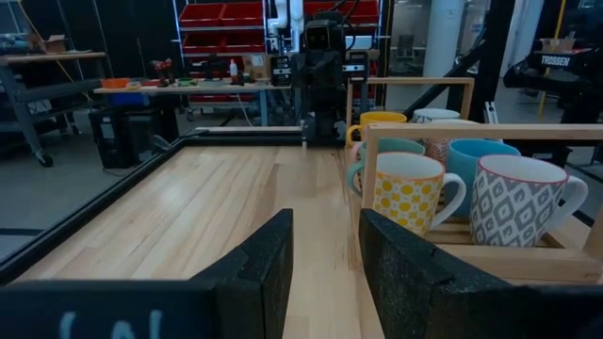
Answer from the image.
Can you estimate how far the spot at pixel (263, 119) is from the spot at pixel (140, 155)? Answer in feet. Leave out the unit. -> 5
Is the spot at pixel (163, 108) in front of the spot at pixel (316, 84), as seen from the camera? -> No
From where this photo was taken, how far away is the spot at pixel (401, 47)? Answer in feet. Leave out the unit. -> 14
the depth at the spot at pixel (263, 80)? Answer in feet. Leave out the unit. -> 11
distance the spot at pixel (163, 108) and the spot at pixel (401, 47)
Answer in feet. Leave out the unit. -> 11
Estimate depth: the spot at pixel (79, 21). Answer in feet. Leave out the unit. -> 13
